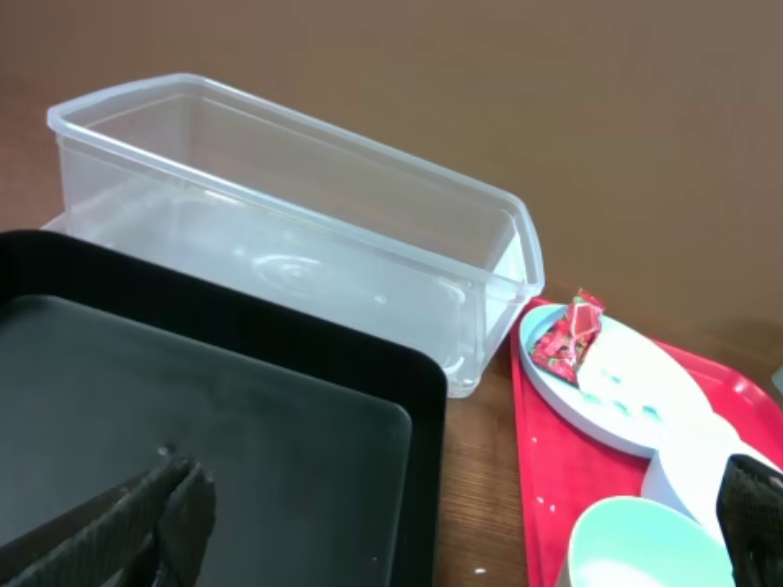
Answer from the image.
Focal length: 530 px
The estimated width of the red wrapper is 1.5 inches.
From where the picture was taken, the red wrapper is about 18.0 inches away.
